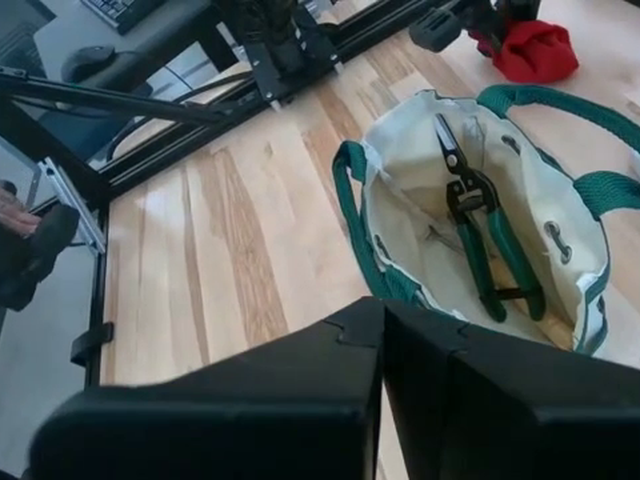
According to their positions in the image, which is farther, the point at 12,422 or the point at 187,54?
the point at 12,422

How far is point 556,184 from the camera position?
233mm

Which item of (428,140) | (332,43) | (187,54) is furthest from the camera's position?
(187,54)

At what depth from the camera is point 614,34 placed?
45.5 cm

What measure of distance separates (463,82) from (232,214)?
1.071 ft

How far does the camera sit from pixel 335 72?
639 mm

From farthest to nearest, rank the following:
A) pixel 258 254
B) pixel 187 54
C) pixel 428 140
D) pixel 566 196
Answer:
pixel 187 54 > pixel 258 254 > pixel 428 140 > pixel 566 196

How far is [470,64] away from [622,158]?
0.741ft

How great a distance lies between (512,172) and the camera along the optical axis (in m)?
0.275

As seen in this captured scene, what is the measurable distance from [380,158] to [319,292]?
168mm

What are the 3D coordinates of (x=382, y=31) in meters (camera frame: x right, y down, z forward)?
(0.091, -0.305, 0.630)

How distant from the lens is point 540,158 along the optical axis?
24.0 centimetres

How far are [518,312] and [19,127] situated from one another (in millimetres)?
640

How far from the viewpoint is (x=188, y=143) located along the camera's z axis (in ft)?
2.216

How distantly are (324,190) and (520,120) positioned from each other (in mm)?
226

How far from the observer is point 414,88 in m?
0.546

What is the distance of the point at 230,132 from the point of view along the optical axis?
666mm

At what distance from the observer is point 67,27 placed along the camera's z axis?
1.117 meters

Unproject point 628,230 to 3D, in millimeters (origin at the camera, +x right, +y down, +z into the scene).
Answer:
(251, -8, 338)

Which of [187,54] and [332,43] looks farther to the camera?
[187,54]

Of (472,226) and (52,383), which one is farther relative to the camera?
(52,383)

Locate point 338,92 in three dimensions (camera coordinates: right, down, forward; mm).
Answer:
(26, -206, 608)

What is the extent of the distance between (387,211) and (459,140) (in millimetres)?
74
